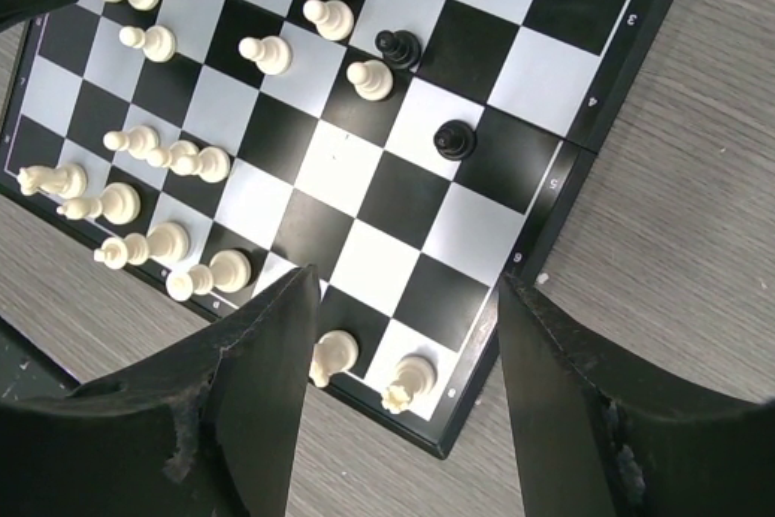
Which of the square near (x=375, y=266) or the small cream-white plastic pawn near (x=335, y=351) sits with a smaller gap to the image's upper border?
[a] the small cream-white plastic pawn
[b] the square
[b] the square
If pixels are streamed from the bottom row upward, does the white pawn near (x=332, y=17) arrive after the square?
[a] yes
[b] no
[a] yes
